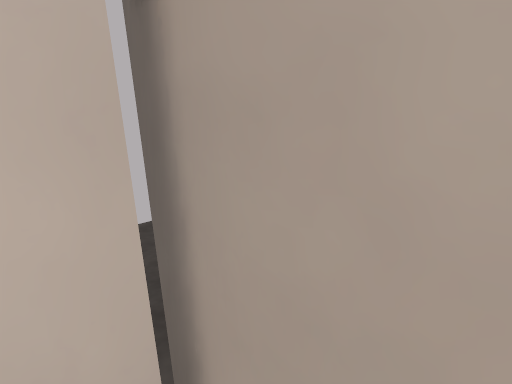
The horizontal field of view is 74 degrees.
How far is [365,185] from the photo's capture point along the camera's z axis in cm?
18.2

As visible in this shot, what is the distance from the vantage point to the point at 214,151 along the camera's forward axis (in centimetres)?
29.7

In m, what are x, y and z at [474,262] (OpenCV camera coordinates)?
(0.093, 0.030, 0.146)

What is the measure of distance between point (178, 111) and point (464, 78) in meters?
0.258

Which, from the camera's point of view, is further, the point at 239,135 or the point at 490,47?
the point at 239,135

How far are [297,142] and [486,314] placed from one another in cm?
13.0

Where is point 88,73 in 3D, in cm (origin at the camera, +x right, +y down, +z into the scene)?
(-14.5, -10.3, 29.6)

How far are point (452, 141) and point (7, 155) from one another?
0.306 m

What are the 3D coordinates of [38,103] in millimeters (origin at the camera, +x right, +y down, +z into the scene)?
(-176, -72, 277)

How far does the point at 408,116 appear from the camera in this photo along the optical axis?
0.513 ft

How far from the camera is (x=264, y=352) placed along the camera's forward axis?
11.66 inches

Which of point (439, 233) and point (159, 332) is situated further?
point (159, 332)

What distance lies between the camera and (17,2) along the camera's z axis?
0.259 meters

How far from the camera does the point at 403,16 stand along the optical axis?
0.491 ft

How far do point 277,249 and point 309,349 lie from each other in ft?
0.245

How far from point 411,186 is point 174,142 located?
256 millimetres

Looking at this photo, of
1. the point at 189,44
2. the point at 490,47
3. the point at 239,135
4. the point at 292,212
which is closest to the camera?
the point at 490,47

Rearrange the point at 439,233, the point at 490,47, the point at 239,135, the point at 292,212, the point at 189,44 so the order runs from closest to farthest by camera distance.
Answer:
the point at 490,47 < the point at 439,233 < the point at 292,212 < the point at 239,135 < the point at 189,44

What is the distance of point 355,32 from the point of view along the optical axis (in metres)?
0.169

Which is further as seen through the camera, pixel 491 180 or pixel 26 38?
pixel 26 38

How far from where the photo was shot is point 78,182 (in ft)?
1.000

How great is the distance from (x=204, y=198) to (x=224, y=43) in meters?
0.140

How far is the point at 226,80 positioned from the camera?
0.862 ft
